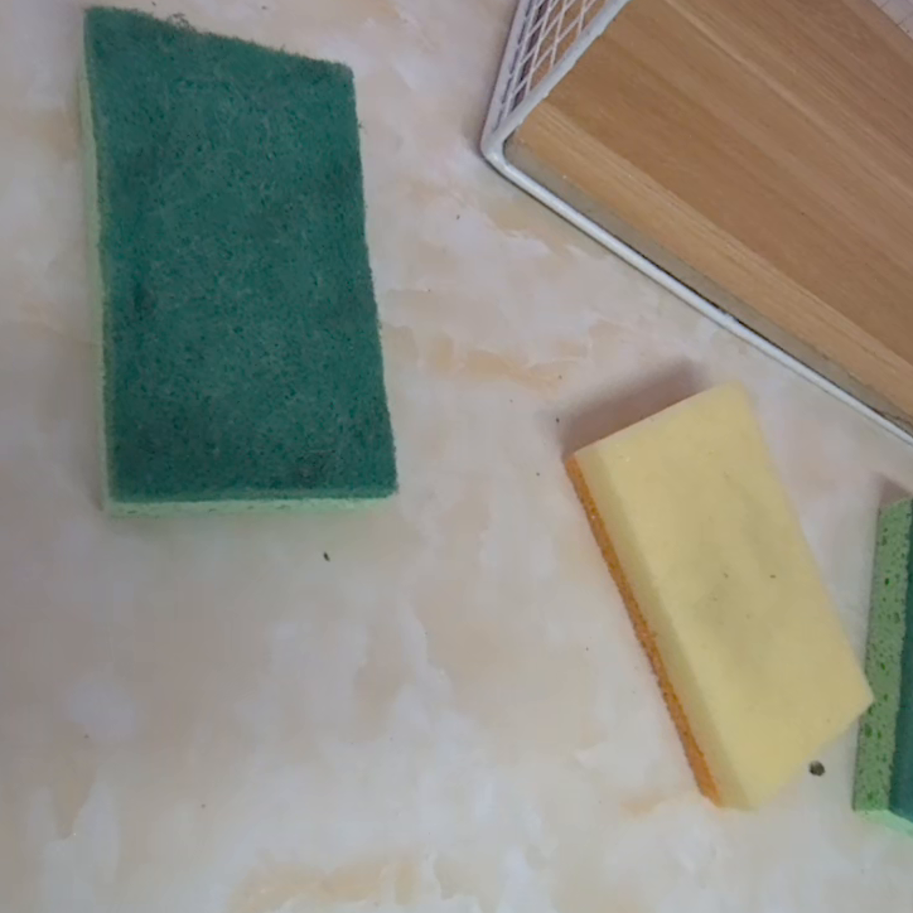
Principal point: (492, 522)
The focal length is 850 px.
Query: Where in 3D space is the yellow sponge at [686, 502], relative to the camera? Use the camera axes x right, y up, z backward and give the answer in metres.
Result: (0.070, 0.008, -0.266)
